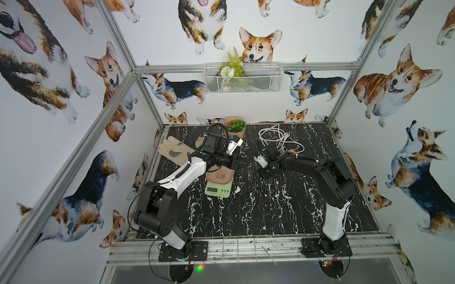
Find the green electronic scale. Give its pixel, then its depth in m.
(211, 189), 0.920 m
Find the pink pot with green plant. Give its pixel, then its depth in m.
(234, 126), 1.044 m
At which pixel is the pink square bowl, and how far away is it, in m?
(218, 174), 0.952 m
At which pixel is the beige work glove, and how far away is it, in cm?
(173, 149), 109.0 cm
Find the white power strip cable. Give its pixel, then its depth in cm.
(274, 137), 117.3 cm
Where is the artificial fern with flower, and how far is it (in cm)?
(233, 68), 83.4 cm
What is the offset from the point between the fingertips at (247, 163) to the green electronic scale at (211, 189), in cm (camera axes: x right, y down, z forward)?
-18.1, 15.0, 9.9
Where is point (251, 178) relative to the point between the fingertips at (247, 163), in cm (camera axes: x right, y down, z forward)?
2.9, 10.4, 15.3
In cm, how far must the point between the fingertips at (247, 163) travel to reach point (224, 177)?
19.2
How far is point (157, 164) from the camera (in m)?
1.05
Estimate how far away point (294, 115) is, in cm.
123.8
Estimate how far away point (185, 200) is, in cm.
91.1
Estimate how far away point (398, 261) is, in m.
0.73
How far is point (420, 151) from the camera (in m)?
0.66
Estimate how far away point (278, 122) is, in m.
1.29
